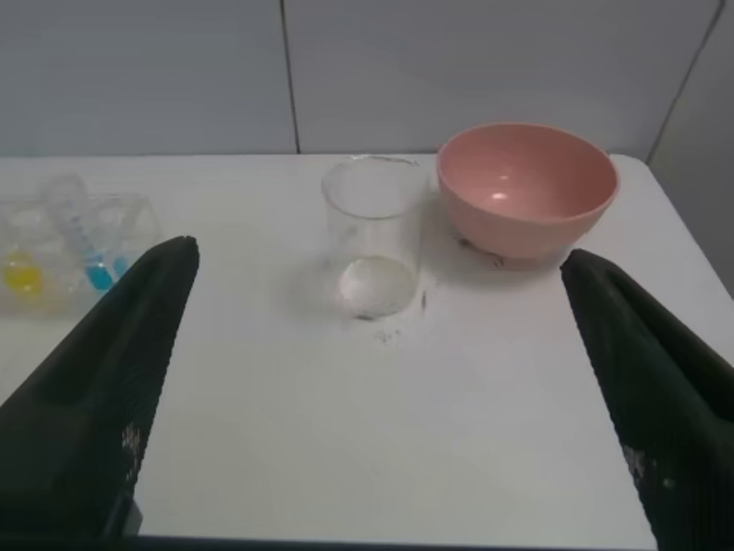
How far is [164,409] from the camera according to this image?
0.35m

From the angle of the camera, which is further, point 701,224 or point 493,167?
point 701,224

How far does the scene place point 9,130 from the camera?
56.5cm

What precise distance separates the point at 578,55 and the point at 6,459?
1.839 feet

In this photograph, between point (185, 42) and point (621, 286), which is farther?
point (185, 42)

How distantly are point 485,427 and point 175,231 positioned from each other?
1.121 feet

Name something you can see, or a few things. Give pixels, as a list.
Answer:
- beaker (373, 238)

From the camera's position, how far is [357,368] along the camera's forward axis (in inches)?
14.80

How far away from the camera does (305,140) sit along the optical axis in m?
0.57

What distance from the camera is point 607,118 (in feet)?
1.79

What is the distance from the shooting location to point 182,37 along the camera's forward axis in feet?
1.60

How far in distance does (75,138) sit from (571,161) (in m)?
0.55

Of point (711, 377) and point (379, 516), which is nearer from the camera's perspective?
point (711, 377)

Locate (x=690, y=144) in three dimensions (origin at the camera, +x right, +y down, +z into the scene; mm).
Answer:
(355, -144, 566)

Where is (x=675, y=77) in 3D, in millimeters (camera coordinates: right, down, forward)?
(308, -198, 515)

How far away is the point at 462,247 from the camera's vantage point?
46.7 cm

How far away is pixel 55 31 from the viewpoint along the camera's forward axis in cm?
48.5

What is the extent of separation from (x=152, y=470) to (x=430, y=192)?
1.196 feet
